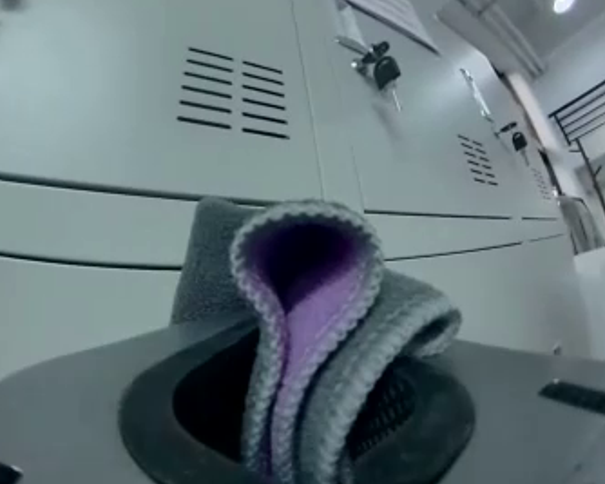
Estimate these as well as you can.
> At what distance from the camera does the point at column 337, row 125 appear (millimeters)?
178 mm
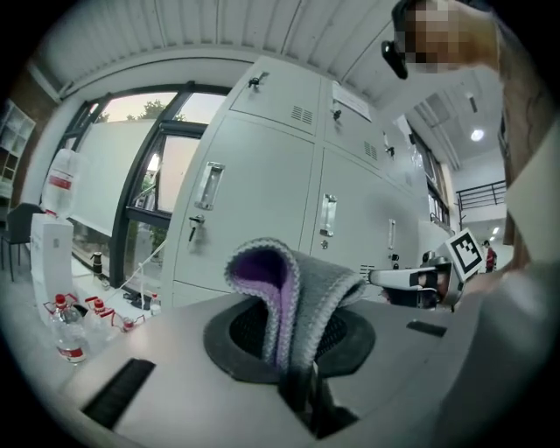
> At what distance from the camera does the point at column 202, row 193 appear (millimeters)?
255 mm
